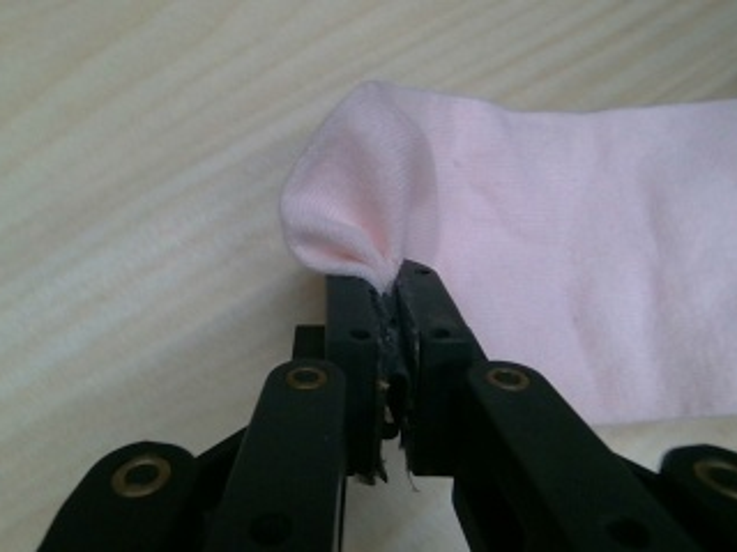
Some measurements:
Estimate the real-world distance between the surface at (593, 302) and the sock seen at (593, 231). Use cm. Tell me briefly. Roughly 1.7 cm in a straight line.
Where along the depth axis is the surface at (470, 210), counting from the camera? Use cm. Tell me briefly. 11.1 cm or so.
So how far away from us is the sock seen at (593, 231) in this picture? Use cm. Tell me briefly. About 11.5 cm.
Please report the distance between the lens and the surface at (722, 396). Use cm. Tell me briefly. Approximately 10.5 cm.
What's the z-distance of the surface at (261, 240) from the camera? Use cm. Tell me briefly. I'd say 11.8 cm.
